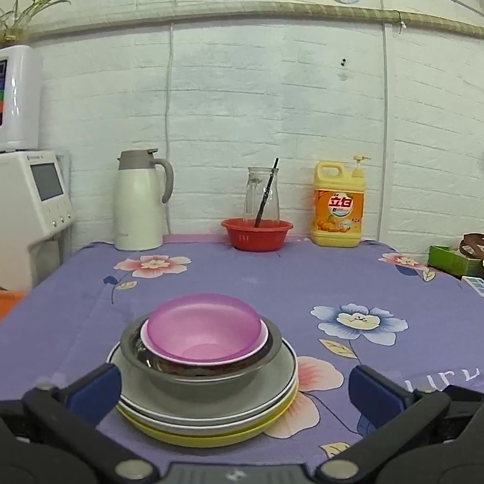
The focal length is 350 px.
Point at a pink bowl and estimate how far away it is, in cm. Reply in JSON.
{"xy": [205, 331], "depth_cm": 33.2}
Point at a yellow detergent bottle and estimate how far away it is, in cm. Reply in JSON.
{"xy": [338, 204], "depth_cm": 90.8}
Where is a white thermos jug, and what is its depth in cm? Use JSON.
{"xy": [140, 200], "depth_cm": 82.1}
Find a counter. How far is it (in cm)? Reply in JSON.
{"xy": [228, 279], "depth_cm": 64.4}
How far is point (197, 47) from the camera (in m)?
0.826
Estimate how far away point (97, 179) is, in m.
0.912
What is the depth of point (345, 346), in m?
0.416
